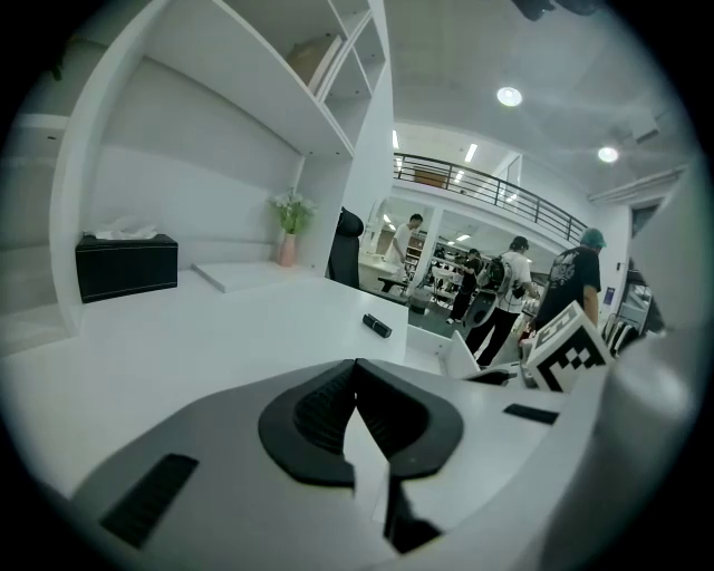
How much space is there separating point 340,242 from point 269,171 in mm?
640

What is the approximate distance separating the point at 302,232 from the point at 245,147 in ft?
1.273

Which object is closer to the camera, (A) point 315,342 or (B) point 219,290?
(A) point 315,342

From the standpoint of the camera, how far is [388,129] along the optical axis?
1.464 metres

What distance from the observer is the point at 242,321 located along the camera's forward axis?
9.91 inches

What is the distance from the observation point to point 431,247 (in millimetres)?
4298

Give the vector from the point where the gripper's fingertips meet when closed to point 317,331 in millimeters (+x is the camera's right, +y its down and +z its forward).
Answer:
(-81, 35, 189)

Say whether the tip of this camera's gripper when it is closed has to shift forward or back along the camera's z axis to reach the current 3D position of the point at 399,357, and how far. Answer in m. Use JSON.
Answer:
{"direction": "forward", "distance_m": 0.172}

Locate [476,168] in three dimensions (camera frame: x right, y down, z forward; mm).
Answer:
(3200, -3077, 3408)

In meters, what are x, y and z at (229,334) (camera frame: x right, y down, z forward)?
(-0.191, 0.075, 0.211)

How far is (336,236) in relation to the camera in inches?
41.57

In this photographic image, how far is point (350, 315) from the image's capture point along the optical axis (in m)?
0.412

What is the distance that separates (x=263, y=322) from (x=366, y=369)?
247 mm

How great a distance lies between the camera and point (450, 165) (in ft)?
11.729

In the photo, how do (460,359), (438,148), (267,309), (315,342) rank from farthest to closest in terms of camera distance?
(438,148) > (460,359) > (267,309) > (315,342)

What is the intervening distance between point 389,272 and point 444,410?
1.709m

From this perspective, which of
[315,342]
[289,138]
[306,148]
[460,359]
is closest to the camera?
[315,342]

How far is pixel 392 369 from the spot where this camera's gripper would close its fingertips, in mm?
23

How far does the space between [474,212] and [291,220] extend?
193.40 inches

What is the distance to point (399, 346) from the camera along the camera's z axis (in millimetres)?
321

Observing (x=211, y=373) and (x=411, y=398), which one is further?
(x=211, y=373)

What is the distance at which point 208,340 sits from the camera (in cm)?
18.0

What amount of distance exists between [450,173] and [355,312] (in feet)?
16.518

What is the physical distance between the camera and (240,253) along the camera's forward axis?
1.716ft

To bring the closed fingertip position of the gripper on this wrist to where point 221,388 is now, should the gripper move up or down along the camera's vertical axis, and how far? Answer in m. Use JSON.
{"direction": "down", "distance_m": 0.055}

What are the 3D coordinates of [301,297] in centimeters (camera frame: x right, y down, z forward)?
(-14.7, 3.6, 43.3)
